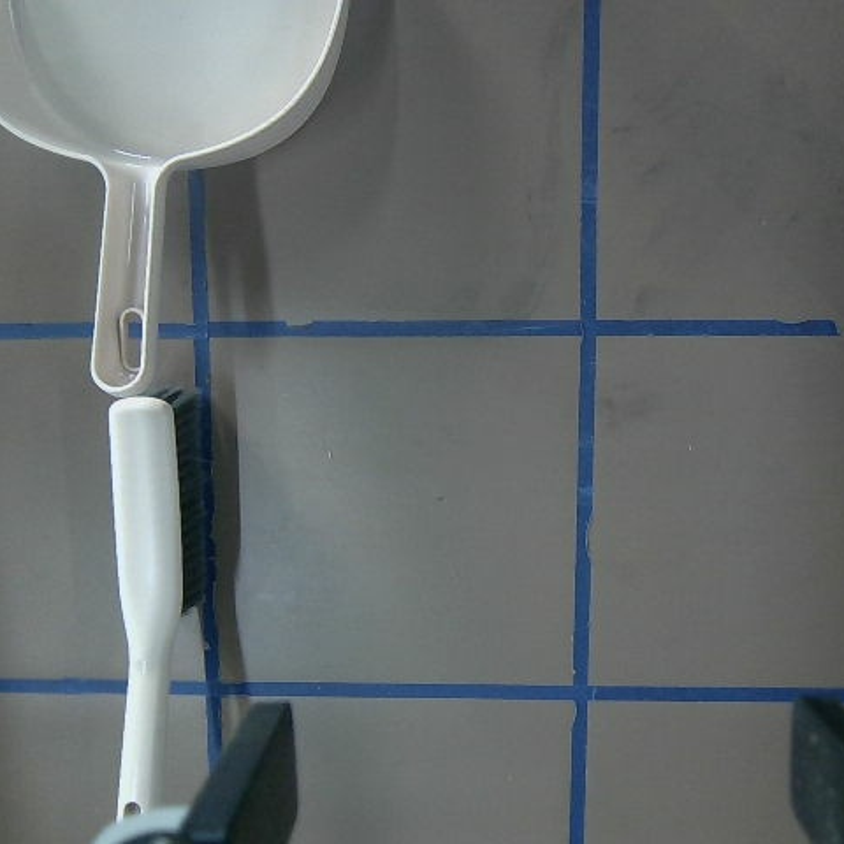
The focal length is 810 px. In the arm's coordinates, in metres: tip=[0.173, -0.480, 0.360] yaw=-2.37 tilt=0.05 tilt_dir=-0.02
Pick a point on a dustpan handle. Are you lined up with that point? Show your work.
Dustpan handle: at (125, 352)
Where the gripper would land: (520, 481)
Offset right in the picture ≈ -0.232 m
Offset up in the picture ≈ 0.084 m
Picture right, in the arm's axes = (cos(yaw), sin(yaw)) = (cos(-2.37), sin(-2.37)) = (-0.717, -0.697)
Picture up, in the arm's axes = (-sin(yaw), cos(yaw)) = (0.697, -0.717)
Move = offset right × picture right + offset up × picture up = -0.232 × (-0.717, -0.697) + 0.084 × (0.697, -0.717) = (0.225, 0.101) m
New position = tip + move = (0.173, -0.480) + (0.225, 0.101) = (0.398, -0.379) m
Distance to move = √(0.225² + 0.101²) = 0.247 m
Lined up (within 0.02 m)? 0.247 ≥ 0.02, so no
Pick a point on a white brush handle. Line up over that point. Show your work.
White brush handle: at (141, 422)
Where the gripper would land: (520, 481)
Offset right in the picture ≈ -0.217 m
Offset up in the picture ≈ 0.044 m
Picture right, in the arm's axes = (cos(yaw), sin(yaw)) = (cos(-2.37), sin(-2.37)) = (-0.717, -0.697)
Picture up, in the arm's axes = (-sin(yaw), cos(yaw)) = (0.697, -0.717)
Move = offset right × picture right + offset up × picture up = -0.217 × (-0.717, -0.697) + 0.044 × (0.697, -0.717) = (0.186, 0.120) m
New position = tip + move = (0.173, -0.480) + (0.186, 0.120) = (0.359, -0.360) m
Distance to move = √(0.186² + 0.120²) = 0.221 m
Already lined up (within 0.02 m)? 0.221 ≥ 0.02, so no
